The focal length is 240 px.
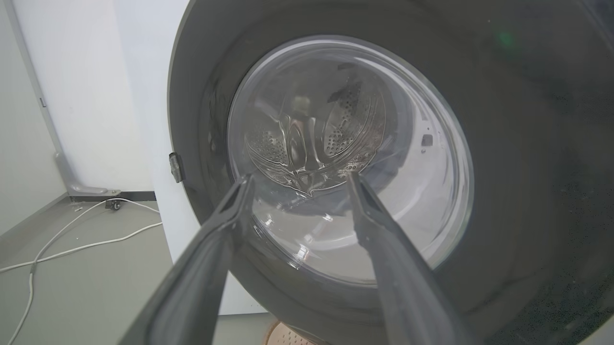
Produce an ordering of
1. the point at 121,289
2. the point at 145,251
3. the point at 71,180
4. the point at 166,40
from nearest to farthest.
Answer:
the point at 166,40, the point at 121,289, the point at 145,251, the point at 71,180

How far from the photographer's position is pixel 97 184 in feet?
3.407

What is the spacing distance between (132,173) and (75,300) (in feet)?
1.768

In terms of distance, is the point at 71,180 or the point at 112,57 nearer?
the point at 112,57

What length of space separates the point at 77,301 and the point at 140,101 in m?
0.677

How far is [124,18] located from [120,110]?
2.506 ft

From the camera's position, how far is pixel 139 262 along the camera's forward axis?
0.770m

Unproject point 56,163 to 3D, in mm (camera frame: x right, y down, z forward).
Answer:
(-1047, -8, 958)

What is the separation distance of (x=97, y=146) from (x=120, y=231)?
376 millimetres

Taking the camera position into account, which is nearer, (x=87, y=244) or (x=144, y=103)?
(x=144, y=103)

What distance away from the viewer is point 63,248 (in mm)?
807

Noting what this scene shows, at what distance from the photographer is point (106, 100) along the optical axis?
89.1 cm

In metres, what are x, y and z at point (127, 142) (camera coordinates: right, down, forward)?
(-0.731, -0.095, 0.968)

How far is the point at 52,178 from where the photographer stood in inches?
37.00

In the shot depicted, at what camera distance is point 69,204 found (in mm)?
1029

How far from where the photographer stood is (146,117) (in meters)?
0.370

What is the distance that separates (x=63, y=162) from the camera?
3.184 feet

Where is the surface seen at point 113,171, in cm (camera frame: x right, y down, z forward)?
(-83.4, 2.6, 101.9)

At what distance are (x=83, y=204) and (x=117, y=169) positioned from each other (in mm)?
245

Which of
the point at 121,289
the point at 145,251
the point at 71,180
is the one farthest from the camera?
the point at 71,180

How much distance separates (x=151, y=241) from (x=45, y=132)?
63.0cm

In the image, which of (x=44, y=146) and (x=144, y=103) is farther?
(x=44, y=146)

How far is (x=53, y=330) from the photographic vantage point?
0.556 m
